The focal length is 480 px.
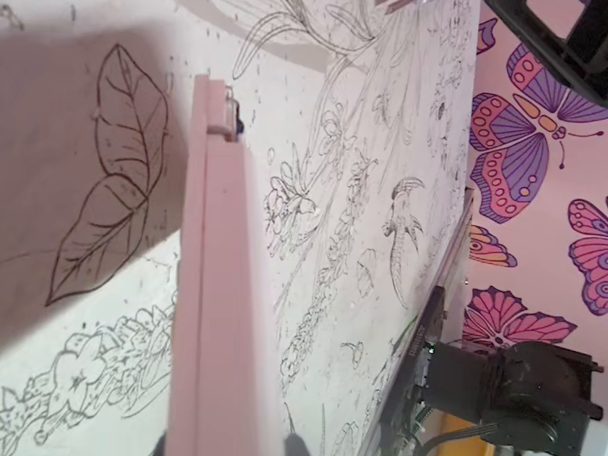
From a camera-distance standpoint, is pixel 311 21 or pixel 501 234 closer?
pixel 311 21

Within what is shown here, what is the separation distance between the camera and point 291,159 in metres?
0.224

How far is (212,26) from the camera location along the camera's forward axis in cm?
15.4

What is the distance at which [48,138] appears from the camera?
107mm

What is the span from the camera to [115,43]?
0.393 ft

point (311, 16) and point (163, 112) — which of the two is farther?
point (311, 16)

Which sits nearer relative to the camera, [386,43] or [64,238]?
[64,238]

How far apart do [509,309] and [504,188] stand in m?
0.205

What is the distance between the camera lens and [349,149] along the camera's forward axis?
288mm

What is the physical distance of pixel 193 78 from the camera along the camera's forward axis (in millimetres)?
151

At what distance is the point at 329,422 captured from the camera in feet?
1.112

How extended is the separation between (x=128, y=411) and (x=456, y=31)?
461 mm

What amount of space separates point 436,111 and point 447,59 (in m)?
0.049

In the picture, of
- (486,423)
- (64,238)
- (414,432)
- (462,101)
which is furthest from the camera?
(462,101)

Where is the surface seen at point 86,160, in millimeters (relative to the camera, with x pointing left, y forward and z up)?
(57, 118, 17)

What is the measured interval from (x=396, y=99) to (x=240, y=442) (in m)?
0.317

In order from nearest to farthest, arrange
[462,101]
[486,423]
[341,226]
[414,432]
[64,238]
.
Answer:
[64,238] → [341,226] → [486,423] → [414,432] → [462,101]

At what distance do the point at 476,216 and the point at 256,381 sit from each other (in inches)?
30.20

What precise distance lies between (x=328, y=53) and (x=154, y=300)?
0.148 m

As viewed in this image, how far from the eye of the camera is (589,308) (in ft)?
2.587

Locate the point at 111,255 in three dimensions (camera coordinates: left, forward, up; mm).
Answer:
(56, 132, -7)

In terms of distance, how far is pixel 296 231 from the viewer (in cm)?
24.2

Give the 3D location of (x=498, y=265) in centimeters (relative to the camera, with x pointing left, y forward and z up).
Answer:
(-29.5, 82.0, -5.1)
